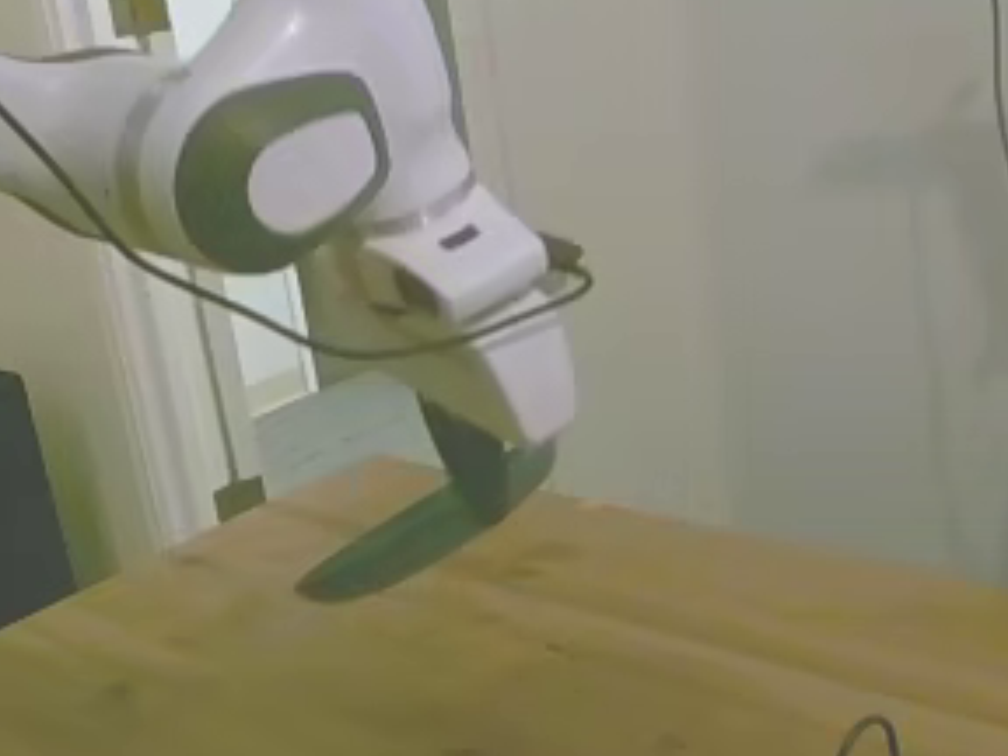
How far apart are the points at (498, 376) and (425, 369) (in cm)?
8.9
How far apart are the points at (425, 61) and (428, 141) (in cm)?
4.0
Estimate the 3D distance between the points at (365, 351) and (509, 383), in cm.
16.0
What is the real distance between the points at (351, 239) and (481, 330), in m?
0.082
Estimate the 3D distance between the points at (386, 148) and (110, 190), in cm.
12.7
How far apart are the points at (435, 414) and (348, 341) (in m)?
0.077
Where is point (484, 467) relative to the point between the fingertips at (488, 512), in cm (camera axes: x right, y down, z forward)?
0.0, -3.1, -3.2
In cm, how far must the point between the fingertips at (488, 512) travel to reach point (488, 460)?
4.8
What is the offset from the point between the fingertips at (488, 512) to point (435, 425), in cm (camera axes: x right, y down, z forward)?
-2.9, -5.5, -2.7
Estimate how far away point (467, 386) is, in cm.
71.6
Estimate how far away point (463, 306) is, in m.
0.659
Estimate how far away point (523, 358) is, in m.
0.678
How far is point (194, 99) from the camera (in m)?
0.597
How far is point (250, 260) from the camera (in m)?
0.610
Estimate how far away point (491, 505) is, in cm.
80.7
